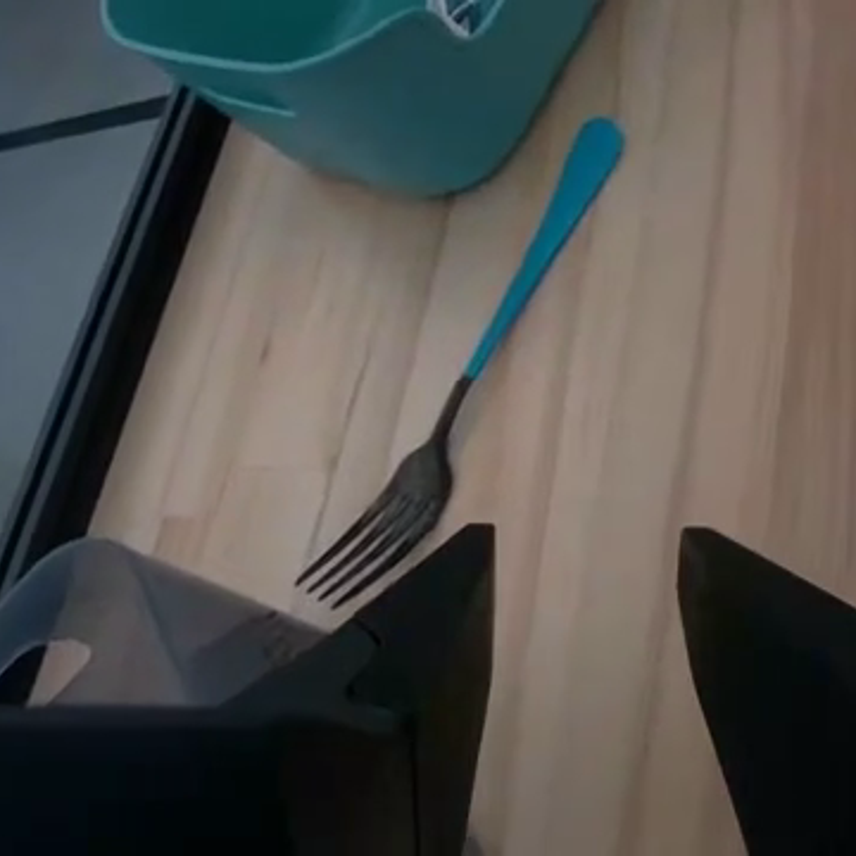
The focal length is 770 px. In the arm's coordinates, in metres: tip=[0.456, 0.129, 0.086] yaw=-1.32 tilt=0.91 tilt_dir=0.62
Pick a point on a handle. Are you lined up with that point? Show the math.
Handle: pixel (598, 146)
Where the gripper would land if lowered vertically: (733, 671)
Gap right in the image ≈ -0.020 m
Gap up in the image ≈ 0.163 m
Image right, in the arm's axes = (cos(yaw), sin(yaw)) = (cos(-1.32), sin(-1.32)) = (0.248, -0.969)
Image up, in the arm's axes = (-sin(yaw), cos(yaw)) = (0.969, 0.248)
Move = gap right × image right + gap up × image up = -0.020 × (0.248, -0.969) + 0.163 × (0.969, 0.248) = (0.153, 0.060) m
Goal = tip + move = (0.456, 0.129) + (0.153, 0.060) = (0.609, 0.189) m
Length of the move = √(0.153² + 0.060²) = 0.164 m
Lined up (within 0.02 m)? 0.164 ≥ 0.02, so no
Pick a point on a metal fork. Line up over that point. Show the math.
Metal fork: pixel (400, 514)
Where the gripper would land if lowered vertically: (733, 671)
Gap right in the image ≈ -0.091 m
Gap up in the image ≈ 0.051 m
Image right, in the arm's axes = (cos(yaw), sin(yaw)) = (cos(-1.32), sin(-1.32)) = (0.248, -0.969)
Image up, in the arm's axes = (-sin(yaw), cos(yaw)) = (0.969, 0.248)
Move = gap right × image right + gap up × image up = -0.091 × (0.248, -0.969) + 0.051 × (0.969, 0.248) = (0.027, 0.101) m
Goal = tip + move = (0.456, 0.129) + (0.027, 0.101) = (0.483, 0.230) m
Length of the move = √(0.027² + 0.101²) = 0.105 m
Lined up to begin with (within 0.02 m)? 0.105 ≥ 0.02, so no
